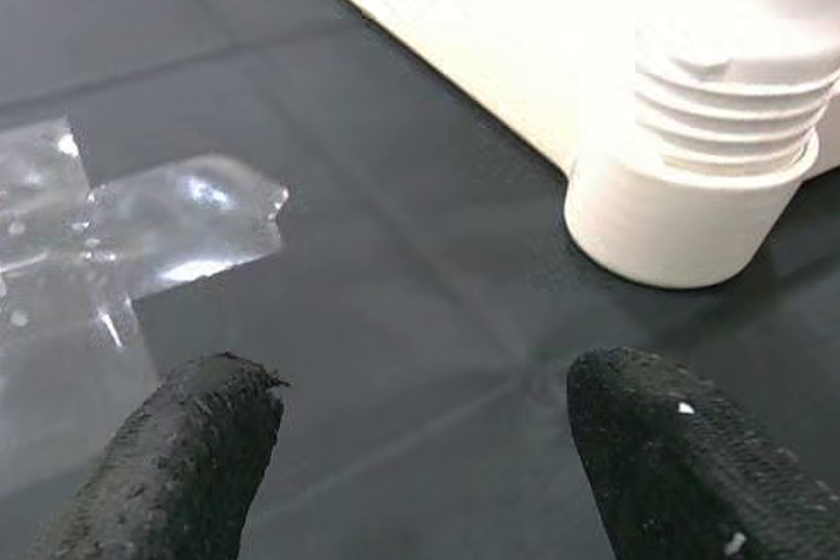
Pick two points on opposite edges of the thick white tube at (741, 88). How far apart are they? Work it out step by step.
True size ~ 4.4 cm
Endpoints: (637, 53), (822, 115)
Size in pixels = sqrt((822 - 637)**2 + (115 - 53)**2) = 195 px
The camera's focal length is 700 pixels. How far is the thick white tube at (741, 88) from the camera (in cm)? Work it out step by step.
Distance from the camera = focal length * true size / size in pixels = 700 * 4.4 / 195 = 15.8 cm
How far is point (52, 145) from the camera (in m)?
0.240
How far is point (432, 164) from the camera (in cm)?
23.6
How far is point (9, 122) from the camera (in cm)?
25.1
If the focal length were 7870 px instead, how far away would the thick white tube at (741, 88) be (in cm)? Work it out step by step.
Distance from the camera = focal length * true size / size in pixels = 7870 * 4.4 / 195 = 177.6 cm
